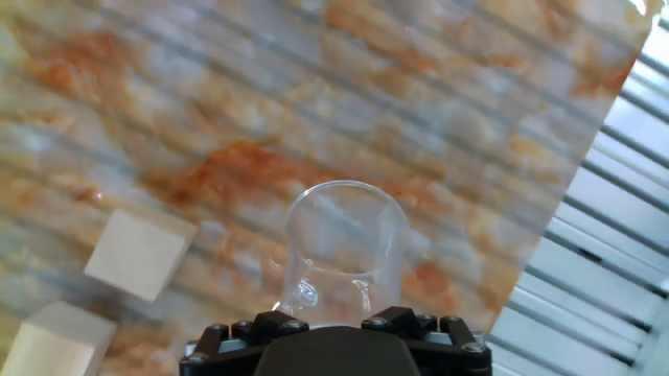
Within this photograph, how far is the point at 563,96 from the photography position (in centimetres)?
47.4

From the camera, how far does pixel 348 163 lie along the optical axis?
1.489ft

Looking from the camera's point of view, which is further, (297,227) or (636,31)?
(636,31)

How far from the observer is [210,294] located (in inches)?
17.65

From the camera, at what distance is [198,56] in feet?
1.41

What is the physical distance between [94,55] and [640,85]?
52.9cm

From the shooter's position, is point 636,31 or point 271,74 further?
point 636,31

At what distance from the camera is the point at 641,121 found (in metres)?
0.49

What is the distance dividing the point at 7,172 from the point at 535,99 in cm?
49.8

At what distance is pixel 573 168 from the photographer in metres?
0.48

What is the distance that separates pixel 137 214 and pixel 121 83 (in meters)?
0.13

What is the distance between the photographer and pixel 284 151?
446 millimetres

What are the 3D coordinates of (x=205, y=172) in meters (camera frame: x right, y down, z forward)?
(-0.124, -0.020, 0.439)

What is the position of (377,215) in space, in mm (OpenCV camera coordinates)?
(37, 20, 442)

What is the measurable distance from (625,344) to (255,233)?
0.41 meters

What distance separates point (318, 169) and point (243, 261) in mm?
113

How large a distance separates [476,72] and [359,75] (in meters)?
0.12

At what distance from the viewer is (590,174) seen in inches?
19.10

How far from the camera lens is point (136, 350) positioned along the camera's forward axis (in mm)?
444

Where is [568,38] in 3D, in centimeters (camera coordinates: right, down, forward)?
(22.7, -15.5, 46.9)

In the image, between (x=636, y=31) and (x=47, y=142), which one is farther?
(x=636, y=31)
